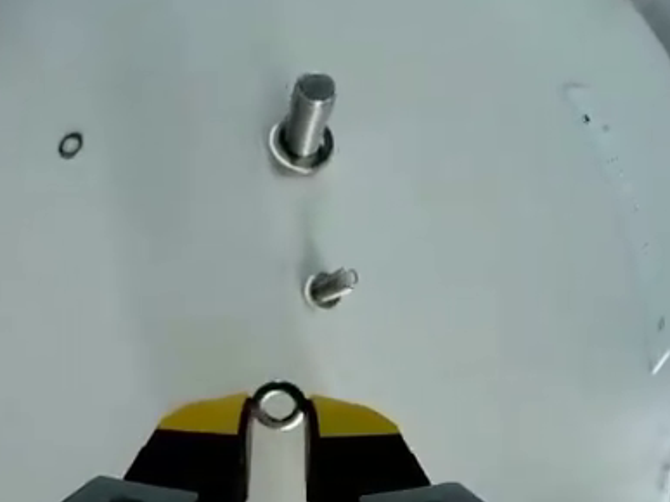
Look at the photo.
The spot at (x=442, y=28) farther than the spot at (x=366, y=359) by? No need to be exact. Use a full sentence.

With the spot at (x=366, y=359) set to zero depth, the spot at (x=442, y=28) sits at 70 millimetres.

What's the distance from my viewpoint to the spot at (x=106, y=284)? No need to be exact. Use a full sentence.

In this image, the depth of the spot at (x=106, y=284) is roughly 171 millimetres.

What's the camera depth reading for the spot at (x=534, y=449)? No need to be exact. Use a full sentence.

The spot at (x=534, y=449) is at a depth of 205 millimetres.

